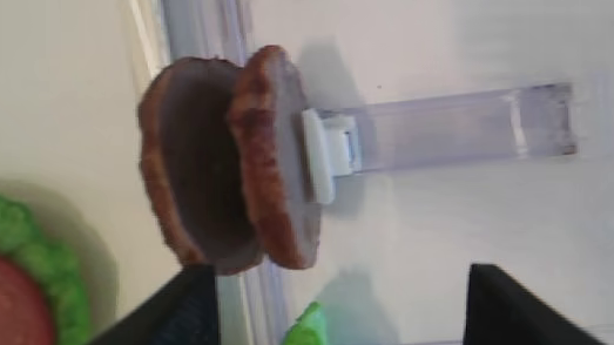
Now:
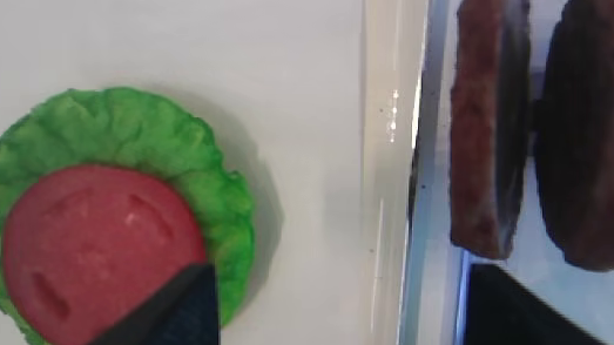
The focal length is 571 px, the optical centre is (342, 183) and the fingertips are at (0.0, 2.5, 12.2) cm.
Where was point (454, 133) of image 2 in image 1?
[148, 193]
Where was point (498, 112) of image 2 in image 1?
[171, 173]
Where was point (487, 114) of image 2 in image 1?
[159, 177]
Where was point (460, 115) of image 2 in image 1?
[147, 180]
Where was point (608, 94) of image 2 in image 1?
[237, 148]
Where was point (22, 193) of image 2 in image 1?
out of view
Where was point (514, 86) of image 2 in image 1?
[212, 143]
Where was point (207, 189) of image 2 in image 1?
[38, 256]
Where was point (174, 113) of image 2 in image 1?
out of view
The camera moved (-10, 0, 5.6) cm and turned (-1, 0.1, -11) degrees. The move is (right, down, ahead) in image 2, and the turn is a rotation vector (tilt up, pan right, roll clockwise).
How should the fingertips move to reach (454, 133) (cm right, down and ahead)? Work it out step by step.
Match in image 1: (148, 193)
Lens distortion: small
Corrected for the turn = (148, 193) rotated by (1, -0.1, 11) degrees = (149, 146)
Shift in x = 149 - 454 = -305 px
Pixels from centre = 149 - 342 = -193 px
Depth = (focal length * move right - pixels from centre * move ahead) / shift = (571 * (-10) - (-193) * 5.6) / (-305) = (-5710 - (-1080.8)) / (-305) = -4629.2 / (-305) = 15.2 cm
Right of the camera = (x - centre x) * depth / focal length = (454 - 342) * 15.2 / 571 = 3.0 cm
Down from the camera = (y - centre y) * depth / focal length = (133 - 183) * 15.2 / 571 = -1.3 cm
Offset = (right, down, depth) - fingertips = (3.0, -1.3, 15.2) - (0.0, 2.5, 12.2) = (3.0, -3.8, 3.0) cm
Would closing now pinch that exact spot? no
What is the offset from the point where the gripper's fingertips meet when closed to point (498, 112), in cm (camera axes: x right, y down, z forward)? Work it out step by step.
Match in image 1: (171, 173)
Lens distortion: small
Corrected for the turn = (171, 173) rotated by (1, -0.1, 11) degrees = (176, 130)
Shift in x = 176 - 498 = -322 px
Pixels from centre = 176 - 342 = -166 px
Depth = (focal length * move right - pixels from centre * move ahead) / shift = (571 * (-10) - (-166) * 5.6) / (-322) = (-5710 - (-929.6)) / (-322) = -4780.4 / (-322) = 14.8 cm
Right of the camera = (x - centre x) * depth / focal length = (498 - 342) * 14.8 / 571 = 4.0 cm
Down from the camera = (y - centre y) * depth / focal length = (112 - 183) * 14.8 / 571 = -1.8 cm
Offset = (right, down, depth) - fingertips = (4.0, -1.8, 14.8) - (0.0, 2.5, 12.2) = (4.0, -4.3, 2.6) cm
Would closing now pinch that exact spot? no
